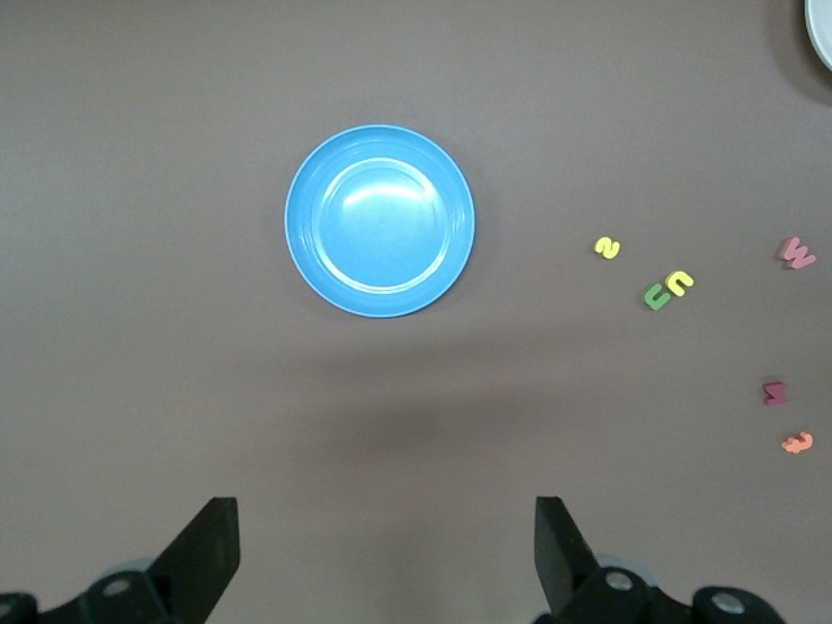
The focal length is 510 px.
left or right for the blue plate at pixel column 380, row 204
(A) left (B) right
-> (A)
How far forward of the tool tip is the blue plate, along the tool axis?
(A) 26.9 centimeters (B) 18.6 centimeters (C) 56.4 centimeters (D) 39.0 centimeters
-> (D)
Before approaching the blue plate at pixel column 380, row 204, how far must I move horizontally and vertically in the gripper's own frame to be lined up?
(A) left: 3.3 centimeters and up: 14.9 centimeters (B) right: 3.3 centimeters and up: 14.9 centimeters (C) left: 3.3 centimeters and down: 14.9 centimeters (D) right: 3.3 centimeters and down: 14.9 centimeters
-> (A)
